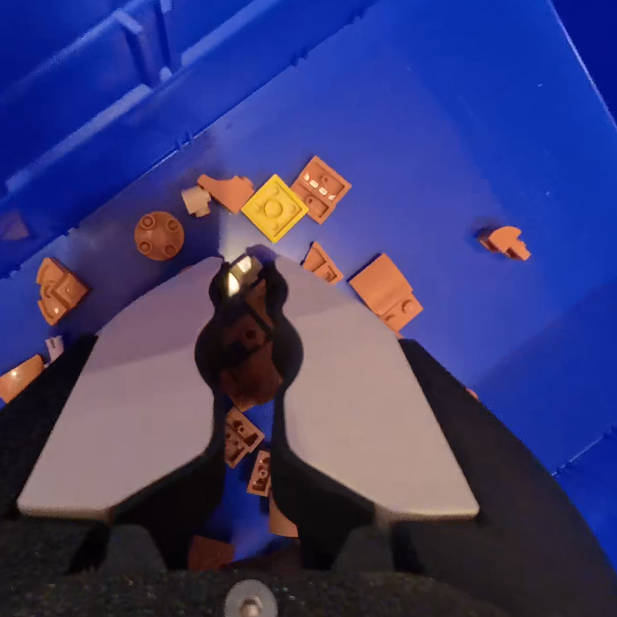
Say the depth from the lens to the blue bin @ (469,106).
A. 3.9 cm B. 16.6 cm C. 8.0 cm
B.
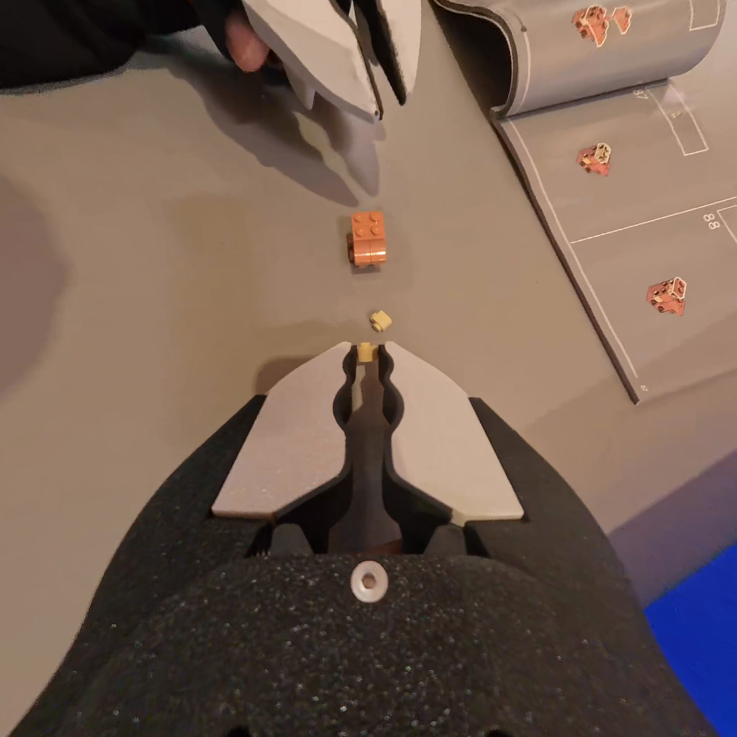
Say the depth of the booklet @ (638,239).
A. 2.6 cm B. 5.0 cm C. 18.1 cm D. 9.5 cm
C.
